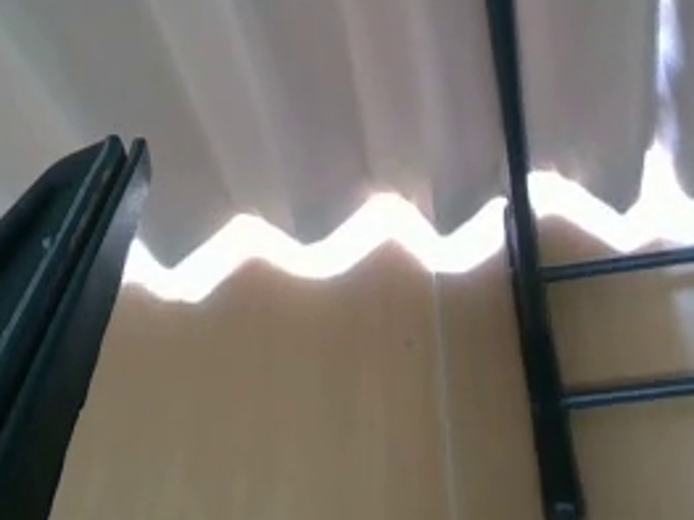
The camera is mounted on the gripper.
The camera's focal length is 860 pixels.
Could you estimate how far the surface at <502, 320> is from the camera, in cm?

97.2 cm

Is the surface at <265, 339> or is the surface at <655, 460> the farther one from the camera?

The surface at <265, 339>

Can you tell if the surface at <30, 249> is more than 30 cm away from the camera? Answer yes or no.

No

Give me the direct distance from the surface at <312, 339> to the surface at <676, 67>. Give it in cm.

50.0 cm

